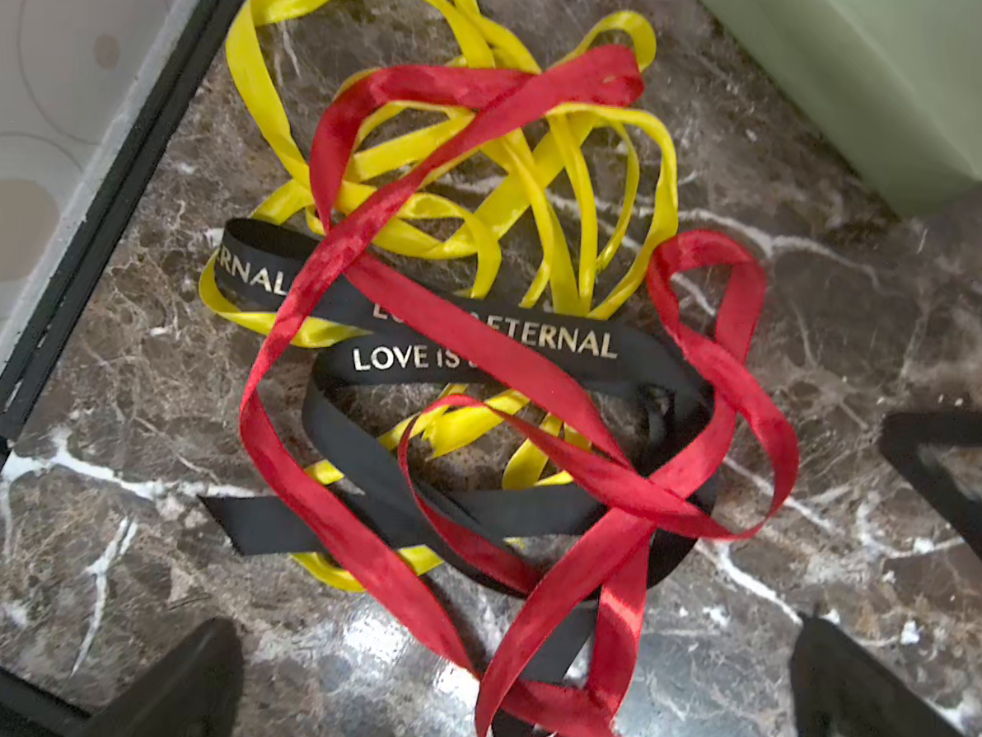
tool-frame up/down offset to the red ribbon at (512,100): up by 63 millimetres
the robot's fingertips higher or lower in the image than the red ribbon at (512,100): lower
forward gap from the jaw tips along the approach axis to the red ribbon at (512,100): 225 millimetres
